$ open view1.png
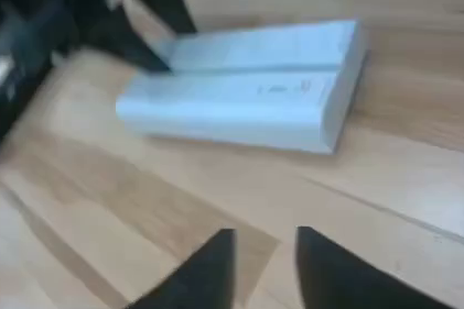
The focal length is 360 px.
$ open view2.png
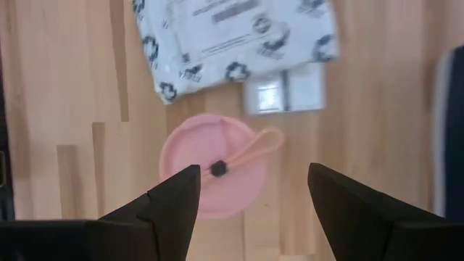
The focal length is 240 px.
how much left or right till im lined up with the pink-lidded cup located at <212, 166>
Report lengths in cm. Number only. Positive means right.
-2.7
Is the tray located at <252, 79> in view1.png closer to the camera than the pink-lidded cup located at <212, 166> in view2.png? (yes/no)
no
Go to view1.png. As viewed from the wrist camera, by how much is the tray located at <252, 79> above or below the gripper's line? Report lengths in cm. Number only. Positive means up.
3.3
